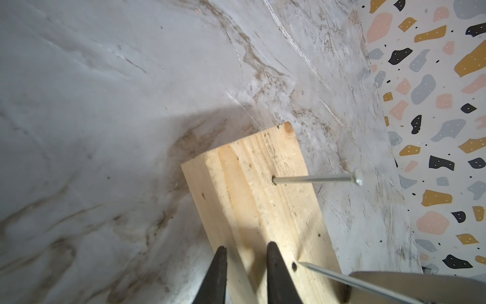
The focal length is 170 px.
how much do we translate the arm in the plane perpendicular to the gripper's axis to target the wooden block at (252,212)
(Unit: cm) No need to be exact. Use signs: + is right and down.
(1, -2)
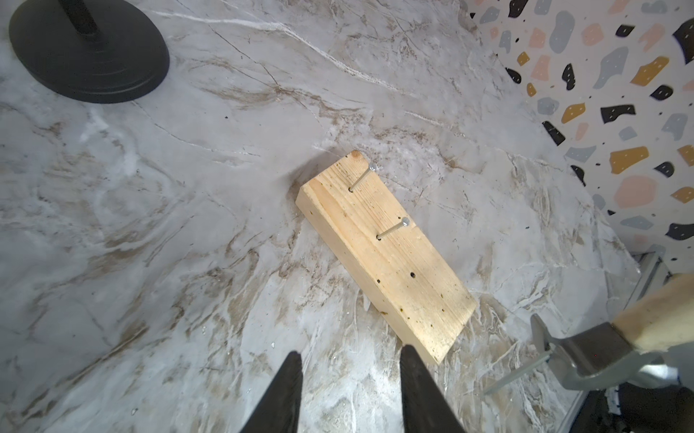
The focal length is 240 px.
how much do we translate the arm in the plane perpendicular to the gripper's axis to target the black stand at (95,53)
(Unit: cm) No need to be exact. Use signs: + is right and down.
(-22, -12)
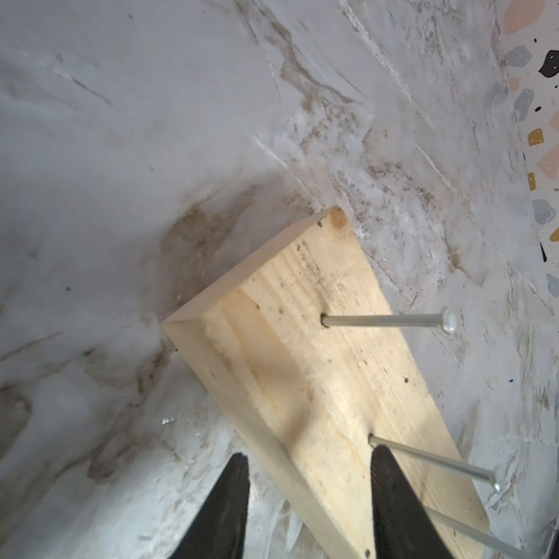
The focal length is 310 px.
how much do we translate the arm in the plane perpendicular to the gripper's axis to target the wooden board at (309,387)
(Unit: cm) No need to be exact. Positive means right and down.
(0, -1)
